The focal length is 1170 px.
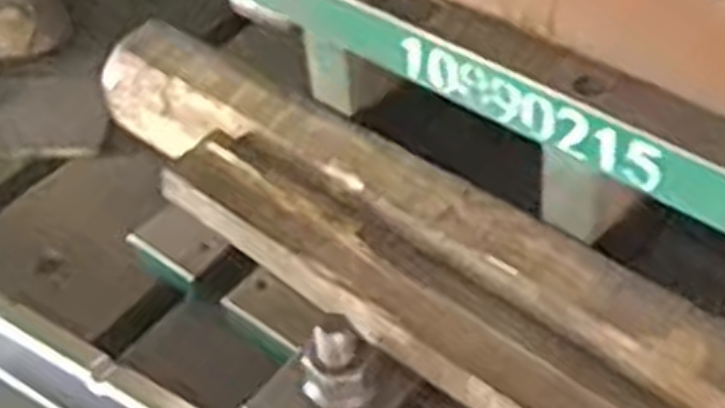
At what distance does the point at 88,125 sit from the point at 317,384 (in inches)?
16.52

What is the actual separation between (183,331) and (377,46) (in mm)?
262

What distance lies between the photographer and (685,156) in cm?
68.4

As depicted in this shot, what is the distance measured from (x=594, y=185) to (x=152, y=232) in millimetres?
348

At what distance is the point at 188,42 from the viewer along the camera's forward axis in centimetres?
95.5

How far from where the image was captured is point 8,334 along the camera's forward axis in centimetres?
82.5

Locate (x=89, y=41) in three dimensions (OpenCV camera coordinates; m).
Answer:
(-0.263, -0.157, 1.127)

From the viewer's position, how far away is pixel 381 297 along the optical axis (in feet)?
2.537

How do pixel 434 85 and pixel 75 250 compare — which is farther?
pixel 75 250

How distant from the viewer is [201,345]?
34.36 inches

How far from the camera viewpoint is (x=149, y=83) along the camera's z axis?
0.948m

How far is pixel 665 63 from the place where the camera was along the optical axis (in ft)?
2.344

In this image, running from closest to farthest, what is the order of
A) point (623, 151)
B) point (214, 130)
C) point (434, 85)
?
1. point (623, 151)
2. point (434, 85)
3. point (214, 130)

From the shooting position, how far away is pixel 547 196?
0.788 m

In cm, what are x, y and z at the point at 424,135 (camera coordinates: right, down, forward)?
(5.8, -6.4, 107.9)

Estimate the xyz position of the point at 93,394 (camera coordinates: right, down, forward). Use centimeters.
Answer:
(-17.8, 12.5, 77.6)

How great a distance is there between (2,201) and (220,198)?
25.2 cm

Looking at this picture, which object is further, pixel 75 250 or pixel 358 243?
pixel 75 250

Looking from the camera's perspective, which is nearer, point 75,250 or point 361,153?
point 361,153

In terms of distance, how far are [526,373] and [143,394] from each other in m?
0.259

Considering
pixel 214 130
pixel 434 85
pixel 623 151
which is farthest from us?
pixel 214 130

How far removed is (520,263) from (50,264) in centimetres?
39.7

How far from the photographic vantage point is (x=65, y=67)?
1.115 m
